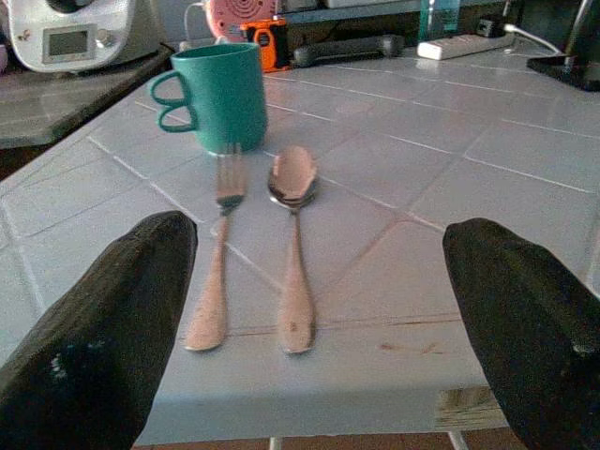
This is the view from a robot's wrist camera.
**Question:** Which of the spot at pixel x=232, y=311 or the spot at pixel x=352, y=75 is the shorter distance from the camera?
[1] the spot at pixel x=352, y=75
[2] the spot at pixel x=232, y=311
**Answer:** 2

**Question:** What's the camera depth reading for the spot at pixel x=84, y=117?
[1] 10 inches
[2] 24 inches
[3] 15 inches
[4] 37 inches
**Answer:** 2

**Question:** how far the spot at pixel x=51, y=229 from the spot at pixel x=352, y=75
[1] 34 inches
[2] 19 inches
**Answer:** 2

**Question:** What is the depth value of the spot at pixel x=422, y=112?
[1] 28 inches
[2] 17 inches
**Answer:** 2

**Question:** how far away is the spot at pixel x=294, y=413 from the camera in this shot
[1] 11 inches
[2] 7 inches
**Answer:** 2

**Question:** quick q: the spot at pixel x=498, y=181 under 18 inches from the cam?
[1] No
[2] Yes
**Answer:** 2

